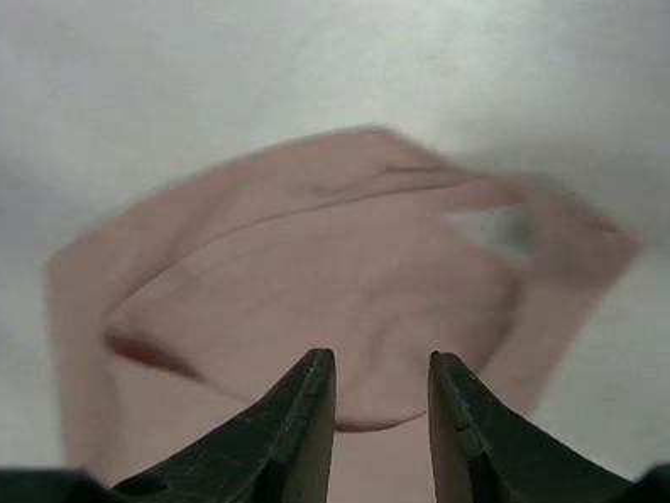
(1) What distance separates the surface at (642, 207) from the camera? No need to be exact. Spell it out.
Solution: Seven inches.
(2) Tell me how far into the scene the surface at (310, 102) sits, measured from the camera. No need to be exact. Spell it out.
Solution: Eight inches.
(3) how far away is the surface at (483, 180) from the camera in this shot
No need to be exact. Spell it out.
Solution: Eight inches.
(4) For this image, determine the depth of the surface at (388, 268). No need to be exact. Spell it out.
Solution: Nine inches.
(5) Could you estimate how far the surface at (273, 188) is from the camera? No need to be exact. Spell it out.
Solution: Nine inches.
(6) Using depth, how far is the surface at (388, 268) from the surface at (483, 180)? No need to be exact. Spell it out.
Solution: Two inches.
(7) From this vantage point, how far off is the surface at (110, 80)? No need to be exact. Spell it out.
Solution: Nine inches.
